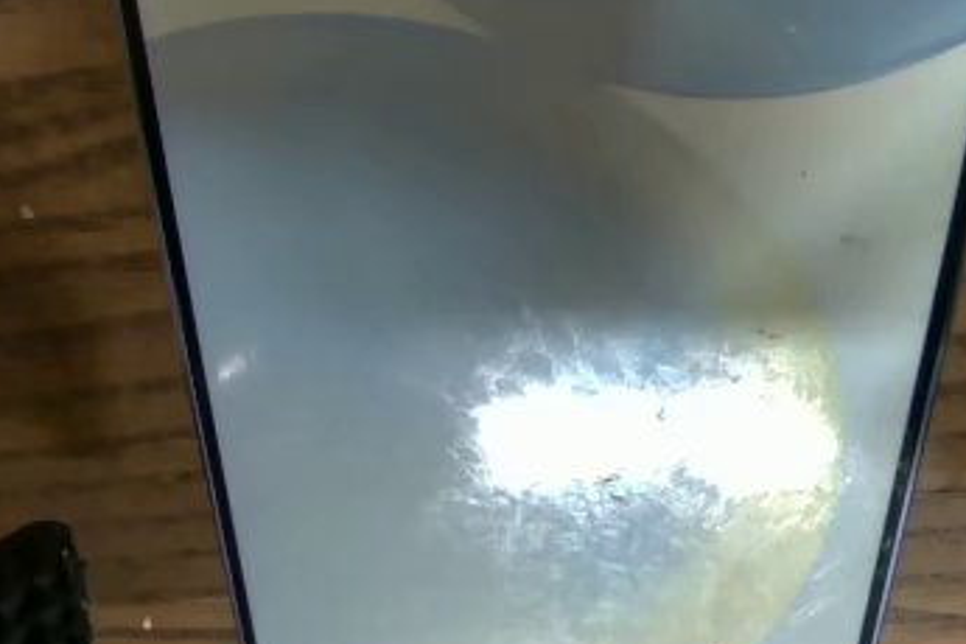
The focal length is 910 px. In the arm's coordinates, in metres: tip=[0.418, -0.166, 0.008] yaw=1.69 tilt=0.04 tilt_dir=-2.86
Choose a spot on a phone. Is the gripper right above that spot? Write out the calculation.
Phone: at (569, 309)
Spot straight below the gripper: (520, 537)
Gap right in the image ≈ 0.004 m
Gap up in the image ≈ 0.029 m
Image right, in the arm's axes = (cos(yaw), sin(yaw)) = (cos(1.69), sin(1.69)) = (-0.119, 0.993)
Image up, in the arm's axes = (-sin(yaw), cos(yaw)) = (-0.993, -0.119)
Move = gap right * image right + gap up * image up = 0.004 * (-0.119, 0.993) + 0.029 * (-0.993, -0.119) = (-0.029, 0.001) m
Goal = tip + move = (0.418, -0.166) + (-0.029, 0.001) = (0.389, -0.165) m
Distance to move = sqrt((-0.029)^2 + 0.001^2) = 0.029 m
Lined up (within 0.02 m)? 0.029 >= 0.02, so no
